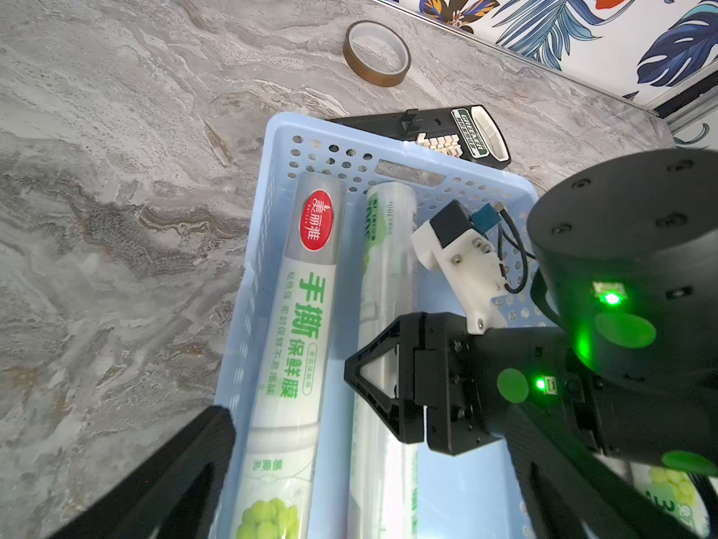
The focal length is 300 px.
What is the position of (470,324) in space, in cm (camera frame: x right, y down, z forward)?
(6.9, 3.1, 18.4)

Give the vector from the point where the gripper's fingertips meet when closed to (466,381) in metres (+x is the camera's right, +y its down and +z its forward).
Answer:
(0.057, 0.012, 0.073)

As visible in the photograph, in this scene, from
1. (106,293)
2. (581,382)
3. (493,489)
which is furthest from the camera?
(493,489)

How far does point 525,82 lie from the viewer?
1.636 ft

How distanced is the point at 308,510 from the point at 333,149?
0.245 meters

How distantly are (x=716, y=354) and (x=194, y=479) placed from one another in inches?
5.85

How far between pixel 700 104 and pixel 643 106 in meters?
0.099

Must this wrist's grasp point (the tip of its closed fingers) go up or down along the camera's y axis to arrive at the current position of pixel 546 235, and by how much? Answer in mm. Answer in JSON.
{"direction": "up", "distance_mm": 58}

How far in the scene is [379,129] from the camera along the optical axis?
344 millimetres

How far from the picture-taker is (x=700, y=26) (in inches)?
19.60

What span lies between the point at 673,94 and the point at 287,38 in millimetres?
838

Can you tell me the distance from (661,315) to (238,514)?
9.09 inches

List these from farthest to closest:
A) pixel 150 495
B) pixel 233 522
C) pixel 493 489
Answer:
pixel 493 489 → pixel 233 522 → pixel 150 495

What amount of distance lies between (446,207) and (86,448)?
0.940 feet

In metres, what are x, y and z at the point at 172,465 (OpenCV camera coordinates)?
(-0.043, 0.042, 0.074)

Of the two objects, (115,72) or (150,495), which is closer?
(150,495)

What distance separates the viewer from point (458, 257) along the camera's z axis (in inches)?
8.54

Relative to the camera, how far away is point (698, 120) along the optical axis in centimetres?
61.6

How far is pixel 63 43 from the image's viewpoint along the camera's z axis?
0.281 metres

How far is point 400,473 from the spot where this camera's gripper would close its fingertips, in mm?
145

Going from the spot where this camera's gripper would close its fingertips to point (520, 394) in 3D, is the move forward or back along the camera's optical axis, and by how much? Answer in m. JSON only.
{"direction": "forward", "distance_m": 0.053}

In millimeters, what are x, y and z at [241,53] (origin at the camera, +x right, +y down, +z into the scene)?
(-132, -228, 336)

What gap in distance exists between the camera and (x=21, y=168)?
242 millimetres

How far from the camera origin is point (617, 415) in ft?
0.387

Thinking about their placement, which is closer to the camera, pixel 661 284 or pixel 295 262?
pixel 661 284

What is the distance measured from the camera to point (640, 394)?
109mm
